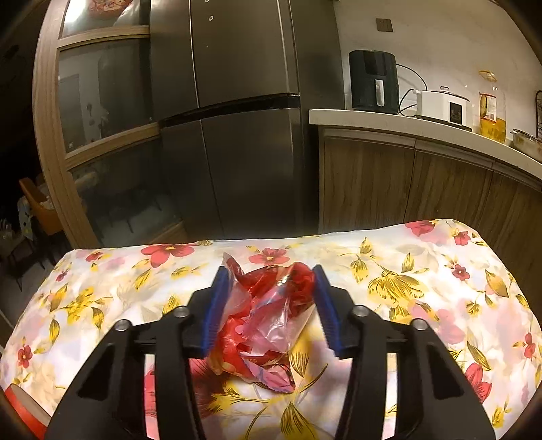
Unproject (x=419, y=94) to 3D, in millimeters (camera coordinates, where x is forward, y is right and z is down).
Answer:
(580, 626, -528)

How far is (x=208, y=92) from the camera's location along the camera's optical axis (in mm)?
599

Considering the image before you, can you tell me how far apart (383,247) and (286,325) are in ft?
0.67

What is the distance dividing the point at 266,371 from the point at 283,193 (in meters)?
0.58

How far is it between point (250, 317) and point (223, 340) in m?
0.02

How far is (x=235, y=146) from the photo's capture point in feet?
2.15

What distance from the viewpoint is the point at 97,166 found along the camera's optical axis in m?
0.68

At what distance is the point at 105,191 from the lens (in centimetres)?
75.7

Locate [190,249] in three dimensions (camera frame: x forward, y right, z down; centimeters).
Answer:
(25.6, -10.2, 3.6)

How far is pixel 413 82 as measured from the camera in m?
0.69

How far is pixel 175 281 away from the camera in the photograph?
202mm

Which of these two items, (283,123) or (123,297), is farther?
(283,123)

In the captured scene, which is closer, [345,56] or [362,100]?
[362,100]

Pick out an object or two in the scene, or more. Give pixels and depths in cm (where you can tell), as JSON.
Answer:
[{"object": "oil bottle", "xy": [491, 112]}, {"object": "crumpled red plastic bag", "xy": [264, 317], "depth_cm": 10.2}, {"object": "kitchen counter", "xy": [423, 127], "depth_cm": 42.4}, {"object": "steel fridge", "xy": [236, 135], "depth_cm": 63.3}, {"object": "black air fryer", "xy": [372, 81], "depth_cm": 63.7}, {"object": "floral cloth", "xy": [423, 287], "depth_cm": 17.2}]

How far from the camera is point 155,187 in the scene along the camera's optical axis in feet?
3.33

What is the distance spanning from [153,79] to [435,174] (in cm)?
120.0

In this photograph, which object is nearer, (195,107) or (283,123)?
(283,123)

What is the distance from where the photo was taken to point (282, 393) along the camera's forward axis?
0.10 meters
